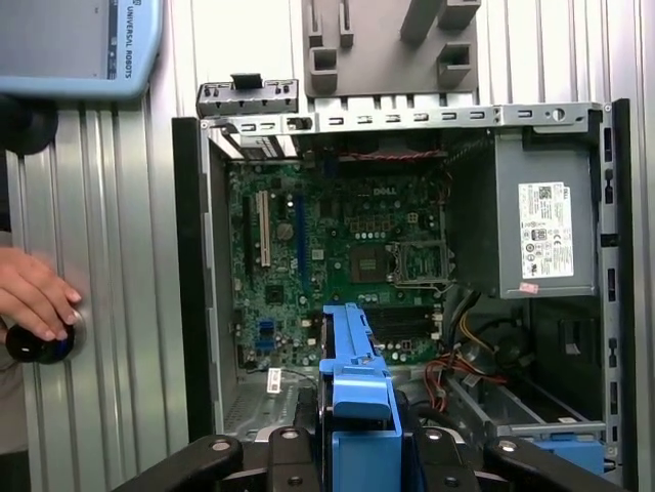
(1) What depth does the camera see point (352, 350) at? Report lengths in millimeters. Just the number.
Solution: 175
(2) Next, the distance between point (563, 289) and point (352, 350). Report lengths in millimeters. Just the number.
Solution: 241
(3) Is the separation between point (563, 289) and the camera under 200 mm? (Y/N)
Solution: N
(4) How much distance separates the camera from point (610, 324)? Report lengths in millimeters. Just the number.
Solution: 321
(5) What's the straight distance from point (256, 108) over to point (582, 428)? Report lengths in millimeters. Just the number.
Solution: 382
